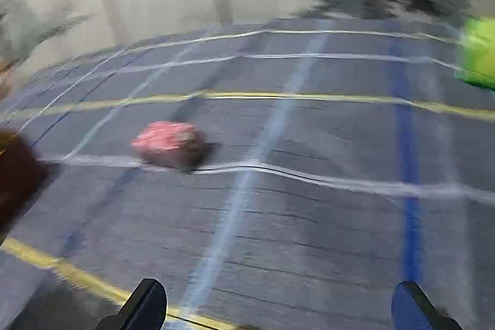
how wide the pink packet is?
Around 3.6 centimeters across.
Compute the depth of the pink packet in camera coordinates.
22.5 centimeters, roughly.
